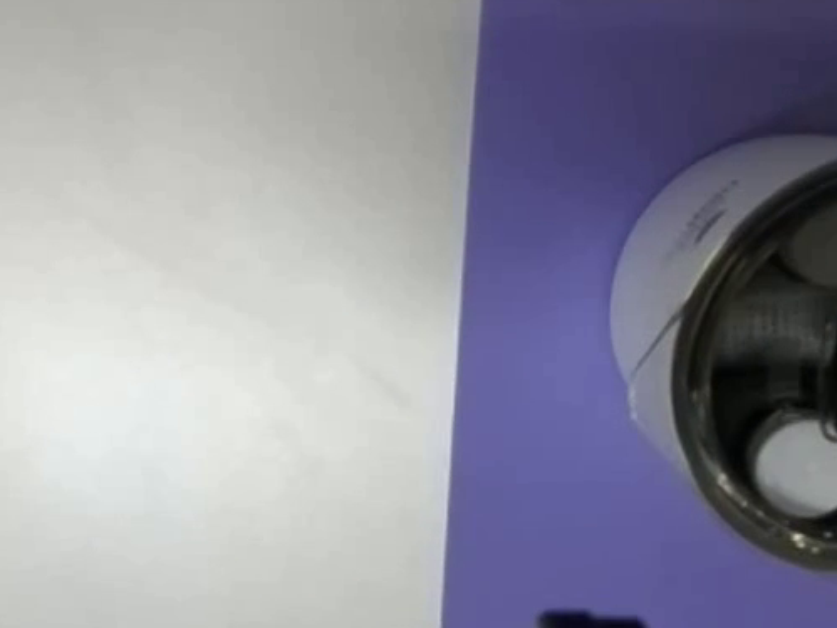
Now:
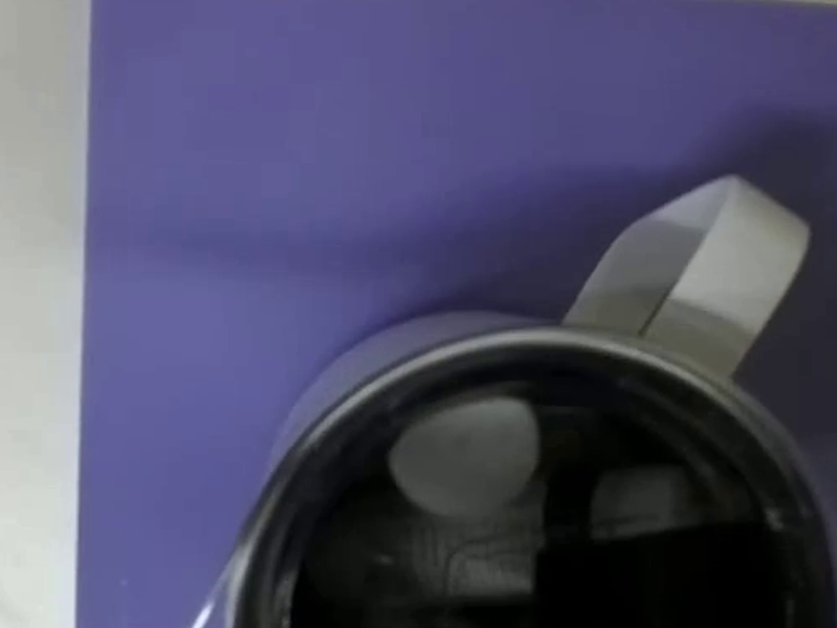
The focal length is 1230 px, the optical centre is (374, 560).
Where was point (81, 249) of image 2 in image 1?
[468, 101]
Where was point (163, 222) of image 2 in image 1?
[536, 76]
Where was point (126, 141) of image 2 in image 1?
[509, 10]
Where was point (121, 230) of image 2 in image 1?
[502, 84]
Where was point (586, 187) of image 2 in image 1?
out of view
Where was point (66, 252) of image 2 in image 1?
[456, 104]
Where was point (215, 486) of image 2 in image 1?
[568, 292]
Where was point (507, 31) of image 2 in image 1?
out of view
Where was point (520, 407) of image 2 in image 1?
out of view
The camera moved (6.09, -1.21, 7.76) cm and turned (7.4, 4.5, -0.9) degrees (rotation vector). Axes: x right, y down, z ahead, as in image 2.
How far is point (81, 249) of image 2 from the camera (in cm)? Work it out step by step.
Same point in image 1: (468, 101)
Lens distortion: small
Corrected for the turn = (468, 101) rotated by (-7.4, -4.5, 0.9) degrees = (375, 276)
Shift in x = 375 - 81 = 294 px
Pixels from centre = 375 - 374 = 1 px
Depth = (focal length · move right - pixels from centre · move ahead) / shift = (1230 · 6.09 - 1 · 7.76) / 294 = (7490.7 - 7.76) / 294 = 7482.94 / 294 = 25.5 cm
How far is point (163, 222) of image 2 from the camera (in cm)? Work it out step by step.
Same point in image 1: (536, 76)
Lens distortion: small
Corrected for the turn = (536, 76) rotated by (-7.4, -4.5, 0.9) degrees = (440, 256)
Shift in x = 440 - 163 = 277 px
Pixels from centre = 440 - 374 = 66 px
Depth = (focal length · move right - pixels from centre · move ahead) / shift = (1230 · 6.09 - 66 · 7.76) / 277 = (7490.7 - 512.16) / 277 = 6978.54 / 277 = 25.2 cm
